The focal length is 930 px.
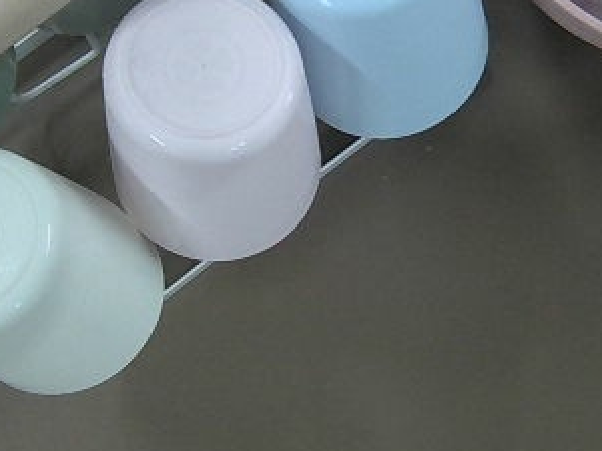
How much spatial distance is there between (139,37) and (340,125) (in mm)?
87

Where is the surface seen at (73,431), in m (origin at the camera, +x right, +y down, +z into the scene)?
(-0.101, 0.092, 0.419)

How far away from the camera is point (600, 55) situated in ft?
1.364

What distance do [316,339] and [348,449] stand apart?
5.1 centimetres

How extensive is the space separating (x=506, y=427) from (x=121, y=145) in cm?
21.8

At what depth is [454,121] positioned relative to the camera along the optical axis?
1.372 feet

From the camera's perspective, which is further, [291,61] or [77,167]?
[77,167]

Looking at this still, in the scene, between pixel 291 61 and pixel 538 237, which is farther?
pixel 538 237

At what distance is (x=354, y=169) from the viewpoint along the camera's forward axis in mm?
420

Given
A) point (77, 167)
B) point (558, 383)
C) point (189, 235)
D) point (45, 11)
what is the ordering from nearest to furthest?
point (45, 11), point (189, 235), point (558, 383), point (77, 167)

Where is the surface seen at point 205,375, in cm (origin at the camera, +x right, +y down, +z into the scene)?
(-4.2, 6.7, 41.7)

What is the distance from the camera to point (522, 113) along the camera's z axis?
416mm

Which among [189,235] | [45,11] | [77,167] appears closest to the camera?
[45,11]

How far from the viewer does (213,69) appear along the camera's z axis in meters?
0.278

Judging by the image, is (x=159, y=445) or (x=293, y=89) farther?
(x=159, y=445)

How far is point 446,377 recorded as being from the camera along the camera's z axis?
0.410m

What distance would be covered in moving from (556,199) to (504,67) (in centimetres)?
6.4

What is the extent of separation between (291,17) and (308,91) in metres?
0.023

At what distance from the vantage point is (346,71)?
304 millimetres

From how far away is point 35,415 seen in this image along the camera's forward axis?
421 millimetres

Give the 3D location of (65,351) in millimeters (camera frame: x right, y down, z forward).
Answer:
(-75, 41, 304)

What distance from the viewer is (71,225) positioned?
28.4 centimetres

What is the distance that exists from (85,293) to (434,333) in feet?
0.572
